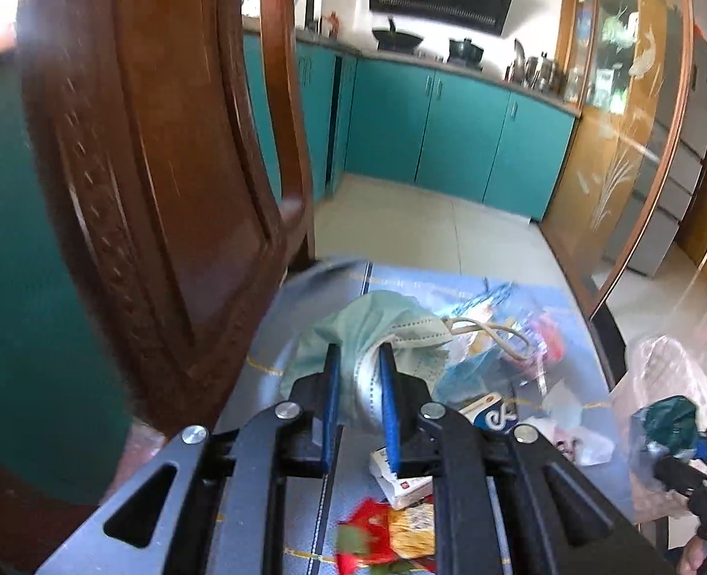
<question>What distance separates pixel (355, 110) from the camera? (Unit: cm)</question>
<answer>Roughly 145.3cm</answer>
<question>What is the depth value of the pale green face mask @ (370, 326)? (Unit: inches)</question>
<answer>Roughly 4.7in</answer>
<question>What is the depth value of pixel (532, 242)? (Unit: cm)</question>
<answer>Roughly 144.5cm</answer>
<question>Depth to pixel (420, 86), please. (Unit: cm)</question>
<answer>Roughly 130.2cm</answer>
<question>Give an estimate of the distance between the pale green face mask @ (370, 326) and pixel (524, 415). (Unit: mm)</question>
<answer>Roughly 228mm</answer>
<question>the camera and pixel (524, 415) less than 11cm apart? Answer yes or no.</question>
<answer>No</answer>
